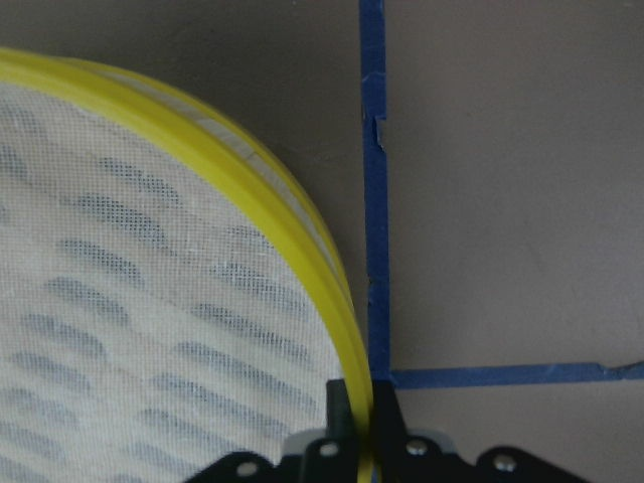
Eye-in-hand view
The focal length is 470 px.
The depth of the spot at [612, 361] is 21.8cm.
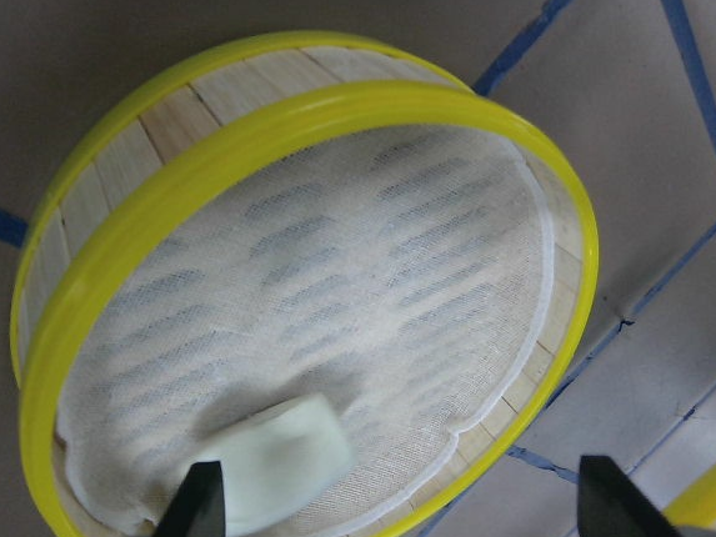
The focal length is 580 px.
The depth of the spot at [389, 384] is 27.6cm.
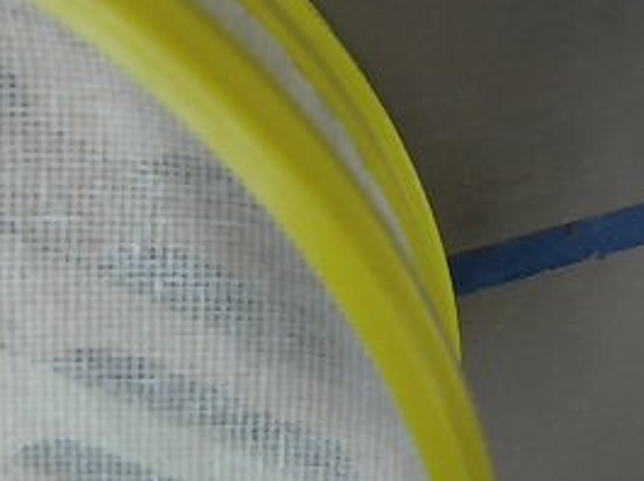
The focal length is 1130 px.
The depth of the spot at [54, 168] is 15.3cm.
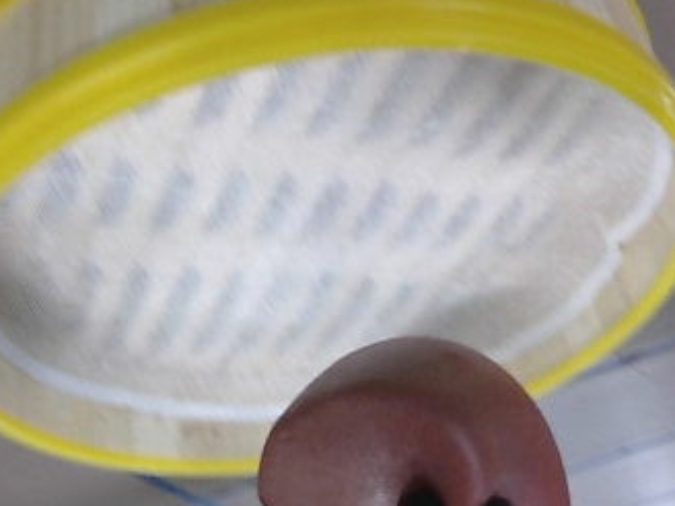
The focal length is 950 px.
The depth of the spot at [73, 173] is 26.3cm.
